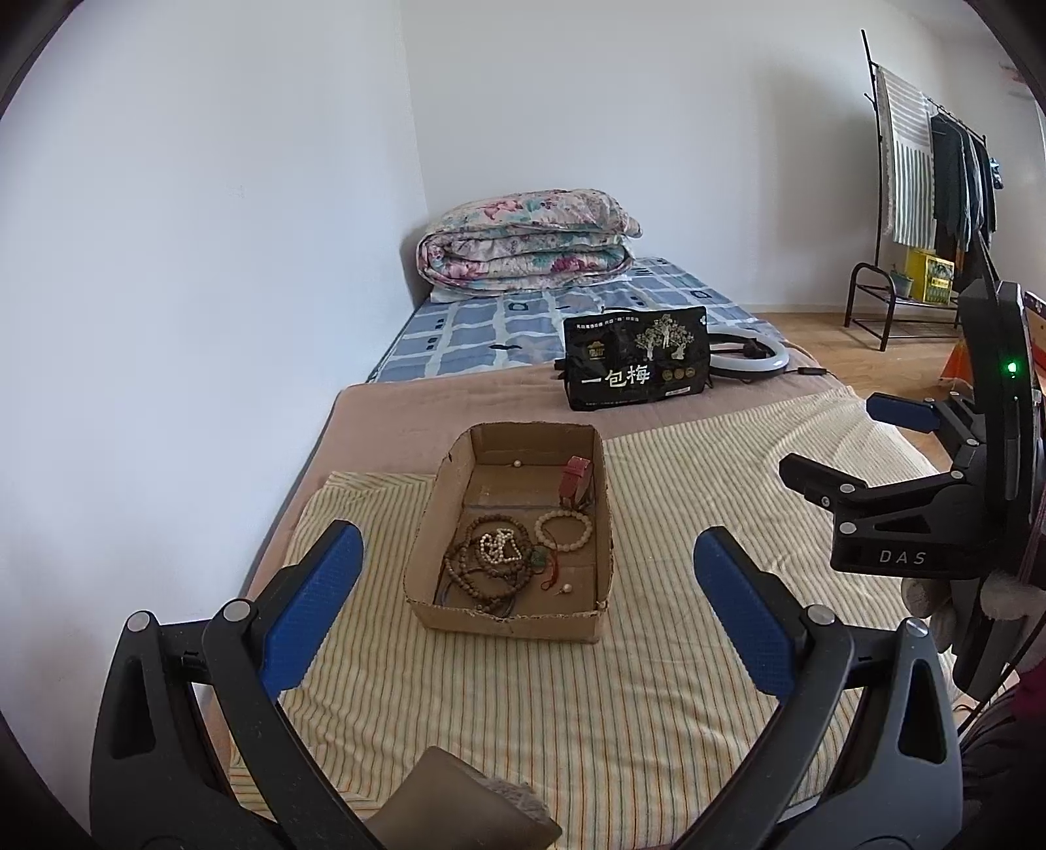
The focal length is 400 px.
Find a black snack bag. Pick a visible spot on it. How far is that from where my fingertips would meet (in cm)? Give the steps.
Where the fingertips would meet: at (524, 517), depth ≈ 13.1 cm
Black snack bag: at (638, 367), depth ≈ 60.8 cm
Forward = object depth - fingertip depth = 60.8 - 13.1 = 47.7 cm
Right of the fingertips ≈ 17.7 cm
Down from the fingertips ≈ -10.5 cm
Straight-line distance = √(forward² + right² + down²) = √(47.7² + 17.7² + (-10.5)²) = 52.0 cm
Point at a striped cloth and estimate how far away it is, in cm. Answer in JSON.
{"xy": [589, 687], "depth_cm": 27.4}
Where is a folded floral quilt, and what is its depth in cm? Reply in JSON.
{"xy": [523, 239], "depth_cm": 122.6}
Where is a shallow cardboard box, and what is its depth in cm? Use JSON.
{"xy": [432, 520], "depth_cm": 38.8}
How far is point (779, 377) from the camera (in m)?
0.65
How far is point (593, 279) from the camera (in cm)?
130.5
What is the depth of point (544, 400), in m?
0.67
